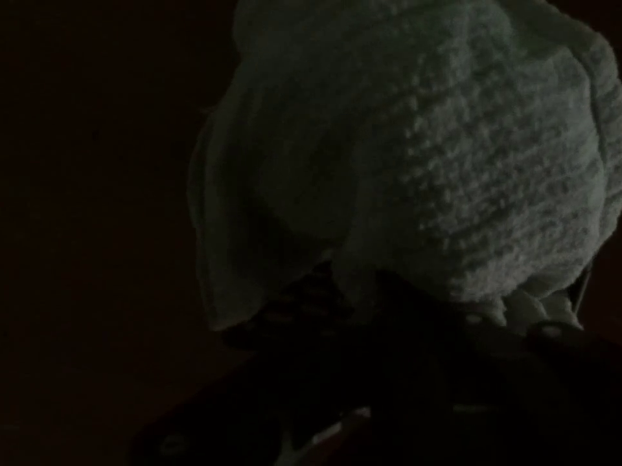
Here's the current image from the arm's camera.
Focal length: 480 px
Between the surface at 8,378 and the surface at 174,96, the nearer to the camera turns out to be the surface at 174,96.
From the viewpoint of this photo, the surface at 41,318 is 34.4 cm away.
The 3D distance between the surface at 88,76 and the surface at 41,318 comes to 17.8 cm.
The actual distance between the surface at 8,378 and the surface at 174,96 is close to 25.8 cm.
